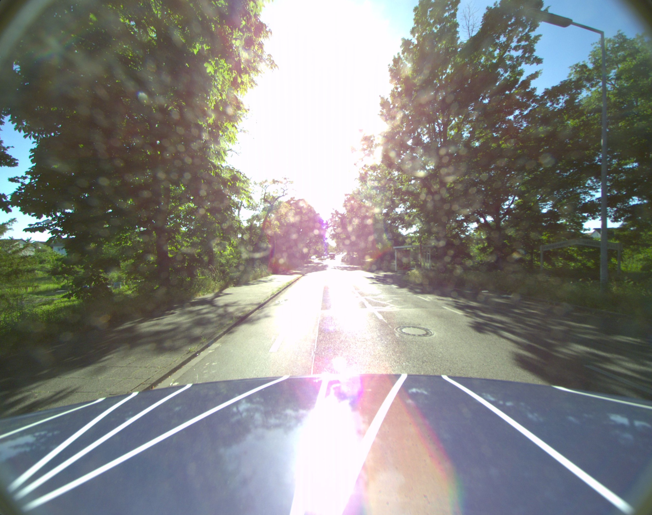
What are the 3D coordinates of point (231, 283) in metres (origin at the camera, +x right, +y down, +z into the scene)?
(-5.16, 1.24, 12.37)

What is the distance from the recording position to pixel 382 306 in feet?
25.2

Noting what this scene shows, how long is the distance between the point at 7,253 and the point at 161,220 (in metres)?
7.32

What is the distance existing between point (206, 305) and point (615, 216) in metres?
17.8

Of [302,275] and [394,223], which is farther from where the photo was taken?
[394,223]

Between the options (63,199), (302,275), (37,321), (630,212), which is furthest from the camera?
(302,275)

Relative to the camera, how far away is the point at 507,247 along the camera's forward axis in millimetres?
22402

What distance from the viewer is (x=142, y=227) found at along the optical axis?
7.79m

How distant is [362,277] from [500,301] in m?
10.4

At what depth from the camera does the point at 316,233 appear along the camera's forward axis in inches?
1710

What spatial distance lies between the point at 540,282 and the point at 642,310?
4.21 m

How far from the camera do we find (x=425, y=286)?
12116 mm

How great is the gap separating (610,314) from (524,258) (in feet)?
60.3

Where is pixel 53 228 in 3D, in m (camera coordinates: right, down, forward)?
(-8.37, -0.96, 6.99)

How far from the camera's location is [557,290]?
7331 millimetres

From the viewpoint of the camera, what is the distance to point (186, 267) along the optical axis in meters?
9.55

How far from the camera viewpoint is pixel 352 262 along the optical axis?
1923 inches

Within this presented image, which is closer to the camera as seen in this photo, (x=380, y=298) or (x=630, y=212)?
(x=380, y=298)

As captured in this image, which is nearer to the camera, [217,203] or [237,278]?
[217,203]

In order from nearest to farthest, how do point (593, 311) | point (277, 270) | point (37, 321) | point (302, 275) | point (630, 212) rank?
point (37, 321) < point (593, 311) < point (630, 212) < point (302, 275) < point (277, 270)

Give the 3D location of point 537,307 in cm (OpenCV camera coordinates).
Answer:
(662, 149, 721)

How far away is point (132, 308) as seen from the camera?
6246 mm

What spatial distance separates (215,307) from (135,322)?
2.08m
